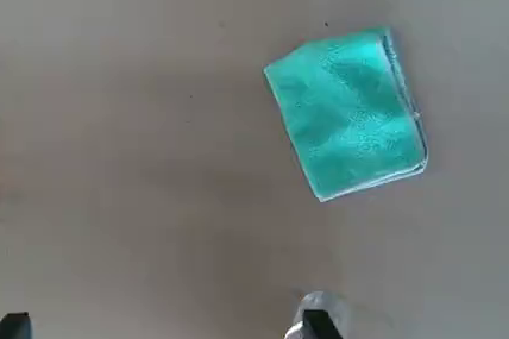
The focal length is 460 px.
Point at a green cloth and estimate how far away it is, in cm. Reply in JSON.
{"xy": [346, 107], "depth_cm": 42.9}
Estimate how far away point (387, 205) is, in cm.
45.0
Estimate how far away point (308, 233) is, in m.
0.48
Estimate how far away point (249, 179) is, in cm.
49.8
